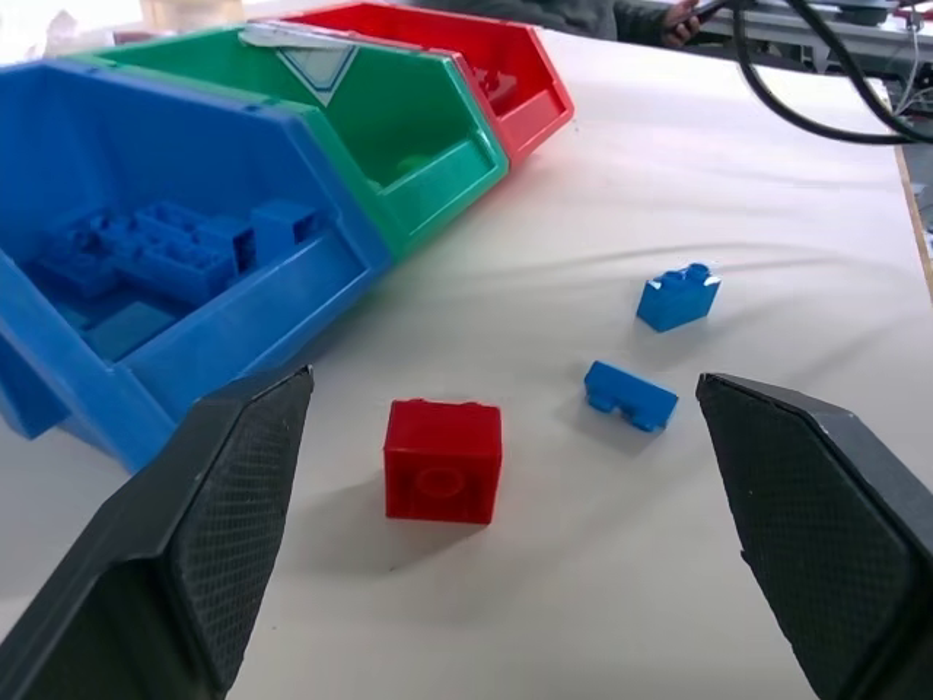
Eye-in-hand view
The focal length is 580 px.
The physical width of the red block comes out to 0.03 m.
